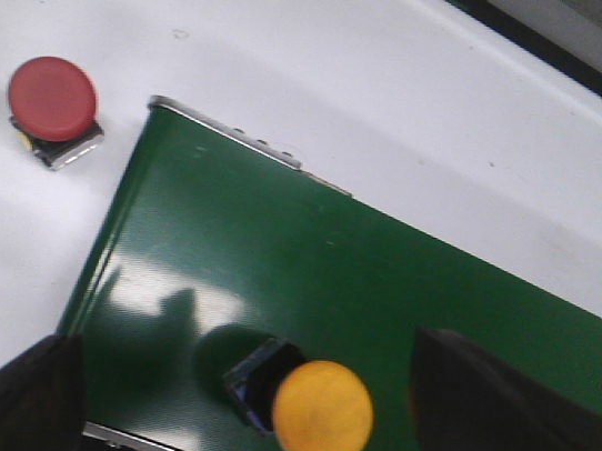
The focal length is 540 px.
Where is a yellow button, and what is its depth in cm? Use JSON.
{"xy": [321, 416], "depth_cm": 18.9}
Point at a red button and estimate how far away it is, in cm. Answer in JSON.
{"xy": [52, 94], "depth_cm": 24.7}
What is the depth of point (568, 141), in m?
0.412
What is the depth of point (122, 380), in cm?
25.1
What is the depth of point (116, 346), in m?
0.251
